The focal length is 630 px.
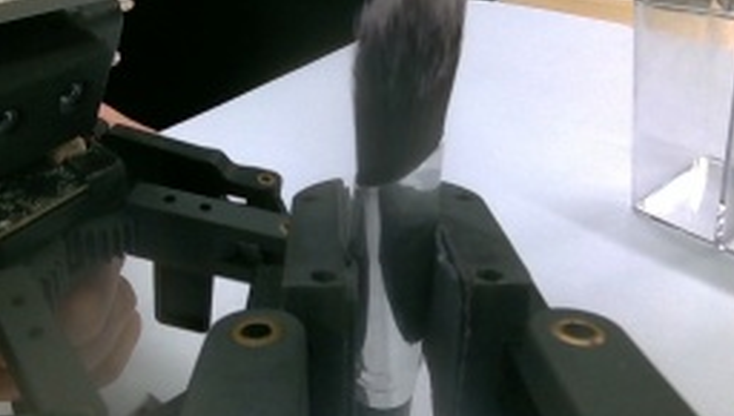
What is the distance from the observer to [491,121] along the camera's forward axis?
0.383 metres

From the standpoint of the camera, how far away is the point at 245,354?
6.5 cm

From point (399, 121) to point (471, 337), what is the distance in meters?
0.027

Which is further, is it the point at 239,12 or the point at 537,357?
the point at 239,12

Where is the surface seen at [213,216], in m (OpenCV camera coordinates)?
(-0.041, 0.002, 0.166)

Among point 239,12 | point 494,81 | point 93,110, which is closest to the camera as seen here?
point 93,110

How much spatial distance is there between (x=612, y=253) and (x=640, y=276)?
0.68 inches

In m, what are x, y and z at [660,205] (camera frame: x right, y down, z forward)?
(0.126, -0.001, 0.277)

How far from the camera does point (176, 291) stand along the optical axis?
0.628ft

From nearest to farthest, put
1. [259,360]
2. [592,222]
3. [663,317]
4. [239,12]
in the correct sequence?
1. [259,360]
2. [663,317]
3. [592,222]
4. [239,12]

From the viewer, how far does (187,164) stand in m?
0.182

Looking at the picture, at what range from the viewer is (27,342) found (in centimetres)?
12.3

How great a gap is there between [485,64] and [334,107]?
113mm

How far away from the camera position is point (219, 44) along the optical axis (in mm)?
814

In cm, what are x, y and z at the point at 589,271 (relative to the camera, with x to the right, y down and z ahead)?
(9.3, 2.6, 26.8)

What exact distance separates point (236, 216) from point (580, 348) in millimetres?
116

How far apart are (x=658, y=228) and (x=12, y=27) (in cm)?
25.8

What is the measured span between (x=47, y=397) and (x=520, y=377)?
9.0 centimetres

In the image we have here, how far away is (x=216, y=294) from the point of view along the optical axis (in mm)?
302

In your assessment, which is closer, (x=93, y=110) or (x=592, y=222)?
(x=93, y=110)

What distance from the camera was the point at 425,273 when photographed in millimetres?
86

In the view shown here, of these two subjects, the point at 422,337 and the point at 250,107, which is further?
the point at 250,107

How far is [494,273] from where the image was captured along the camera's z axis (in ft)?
0.248
